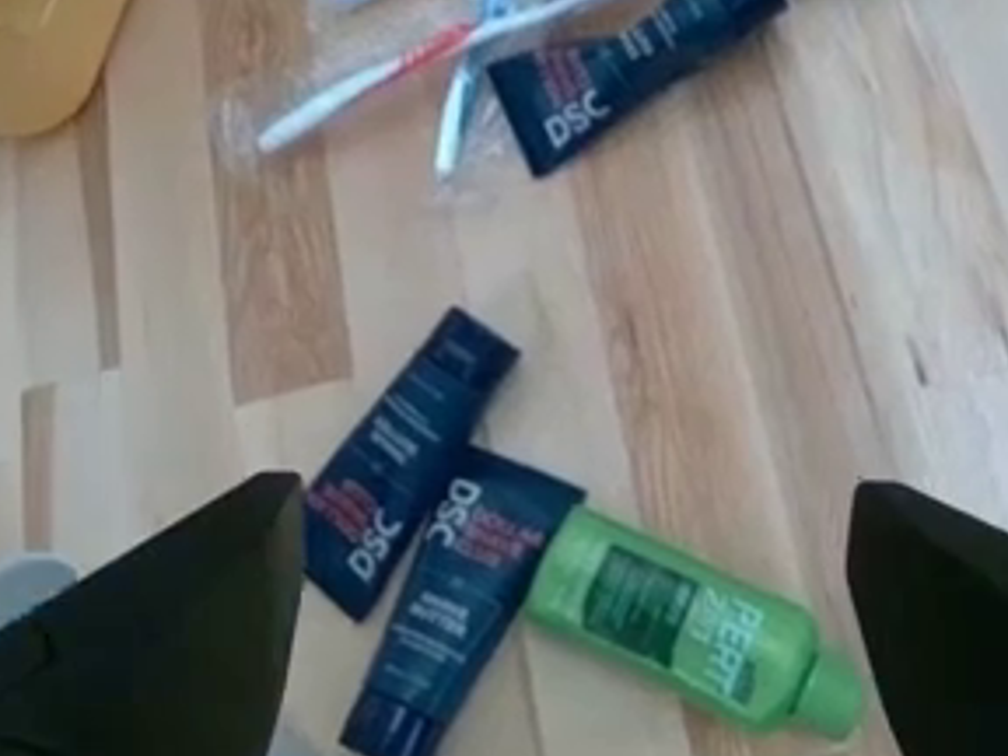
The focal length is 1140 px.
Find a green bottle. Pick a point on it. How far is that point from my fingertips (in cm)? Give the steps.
Where the fingertips would meet: pixel (582, 525), depth: about 10.9 cm
Green bottle: pixel (652, 607), depth: about 32.4 cm
Forward = object depth - fingertip depth = 32.4 - 10.9 = 21.5 cm
Right of the fingertips: about 4.1 cm
Down from the fingertips: about 6.0 cm
Straight-line distance = sqrt(forward^2 + right^2 + down^2) = sqrt(21.5^2 + 4.1^2 + 6.0^2) = 22.7 cm
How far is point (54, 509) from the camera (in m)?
0.414
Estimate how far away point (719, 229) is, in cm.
38.0
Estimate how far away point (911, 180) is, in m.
0.368
